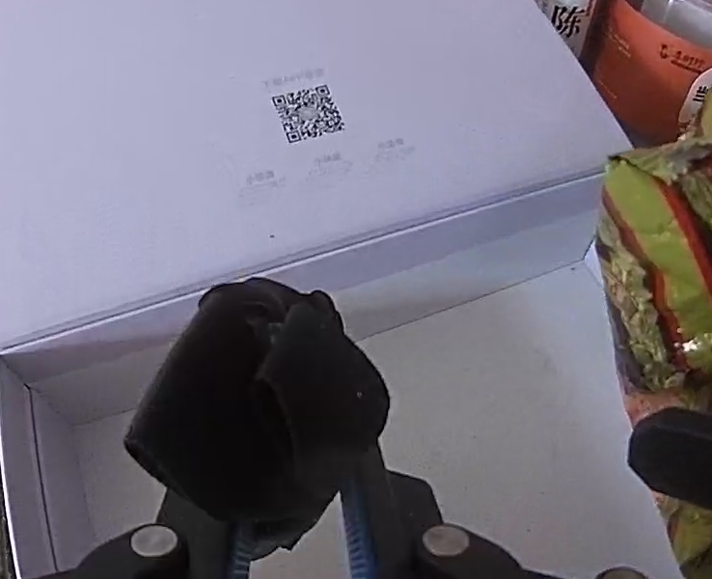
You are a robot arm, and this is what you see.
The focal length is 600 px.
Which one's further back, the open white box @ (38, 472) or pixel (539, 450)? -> pixel (539, 450)
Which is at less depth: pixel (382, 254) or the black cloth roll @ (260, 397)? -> the black cloth roll @ (260, 397)
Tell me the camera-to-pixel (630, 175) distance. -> 14.2 centimeters
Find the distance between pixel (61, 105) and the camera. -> 17.2 centimeters
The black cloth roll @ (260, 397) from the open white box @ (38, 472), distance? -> 11.2 centimeters
